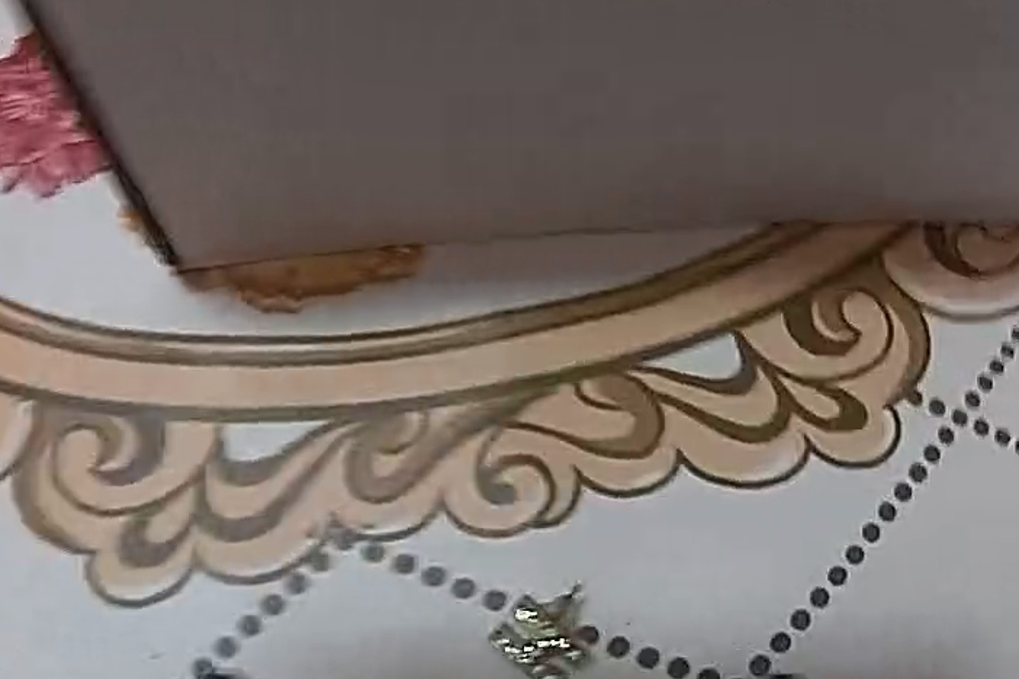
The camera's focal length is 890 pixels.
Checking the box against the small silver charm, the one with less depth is the box.
